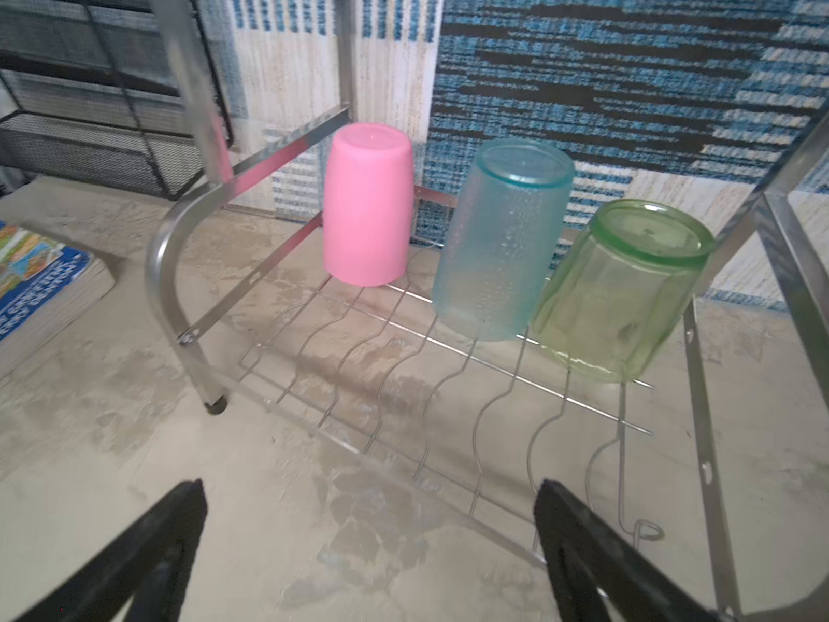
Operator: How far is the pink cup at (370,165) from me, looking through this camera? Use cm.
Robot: About 24.1 cm.
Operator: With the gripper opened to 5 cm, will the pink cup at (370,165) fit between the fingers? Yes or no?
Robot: No.
